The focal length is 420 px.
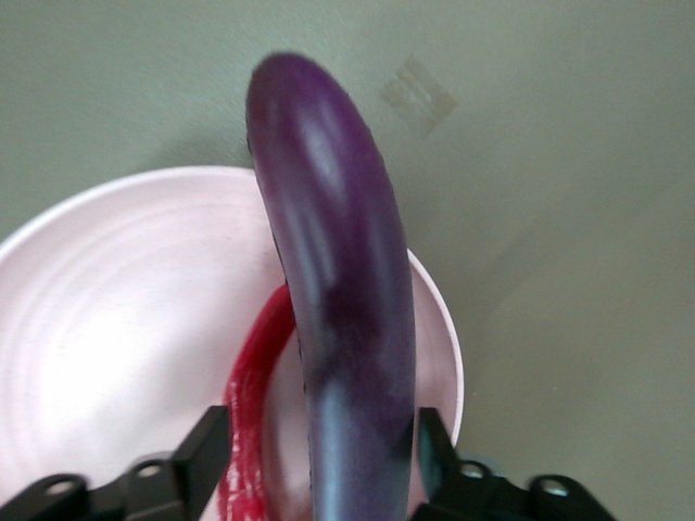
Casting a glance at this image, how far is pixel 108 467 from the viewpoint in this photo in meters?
0.18

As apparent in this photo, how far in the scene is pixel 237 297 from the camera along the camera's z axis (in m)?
0.18

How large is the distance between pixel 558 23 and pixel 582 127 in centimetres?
4.8

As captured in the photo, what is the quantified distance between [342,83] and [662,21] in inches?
6.24

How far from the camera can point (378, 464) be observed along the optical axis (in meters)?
0.14

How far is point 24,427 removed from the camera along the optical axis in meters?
0.16

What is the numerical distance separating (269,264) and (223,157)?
0.05 meters

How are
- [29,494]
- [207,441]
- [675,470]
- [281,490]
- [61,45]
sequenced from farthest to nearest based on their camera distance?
[675,470] → [281,490] → [61,45] → [207,441] → [29,494]

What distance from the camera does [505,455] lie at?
0.744 feet

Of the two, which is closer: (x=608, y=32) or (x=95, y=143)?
(x=95, y=143)

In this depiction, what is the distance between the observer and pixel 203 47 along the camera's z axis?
0.531 feet

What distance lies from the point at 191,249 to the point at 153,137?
0.05m

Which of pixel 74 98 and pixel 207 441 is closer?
pixel 207 441

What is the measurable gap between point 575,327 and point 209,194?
0.630 ft

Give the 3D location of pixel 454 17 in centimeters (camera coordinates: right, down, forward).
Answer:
(4.4, -10.6, 17.9)

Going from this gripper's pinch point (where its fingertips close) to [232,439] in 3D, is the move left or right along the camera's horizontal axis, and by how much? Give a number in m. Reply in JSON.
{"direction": "left", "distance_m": 0.036}

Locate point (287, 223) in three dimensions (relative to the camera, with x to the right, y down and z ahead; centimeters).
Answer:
(-1.8, -1.2, 12.0)

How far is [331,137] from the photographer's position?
0.11 meters

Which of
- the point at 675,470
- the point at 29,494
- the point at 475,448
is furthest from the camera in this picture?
the point at 675,470

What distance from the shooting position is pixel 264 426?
0.604 feet

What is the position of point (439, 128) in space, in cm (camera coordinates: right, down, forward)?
(3.9, -6.1, 18.7)

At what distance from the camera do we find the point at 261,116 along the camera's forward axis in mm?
115

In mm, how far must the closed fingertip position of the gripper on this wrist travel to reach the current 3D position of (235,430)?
36

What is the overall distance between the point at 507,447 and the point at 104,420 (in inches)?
7.78

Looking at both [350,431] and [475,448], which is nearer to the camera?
[350,431]

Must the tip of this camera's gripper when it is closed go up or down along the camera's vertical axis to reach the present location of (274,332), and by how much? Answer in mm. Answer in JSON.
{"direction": "up", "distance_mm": 35}

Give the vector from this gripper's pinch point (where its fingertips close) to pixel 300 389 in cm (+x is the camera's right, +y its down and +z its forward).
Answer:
(-1.3, -0.6, 2.6)
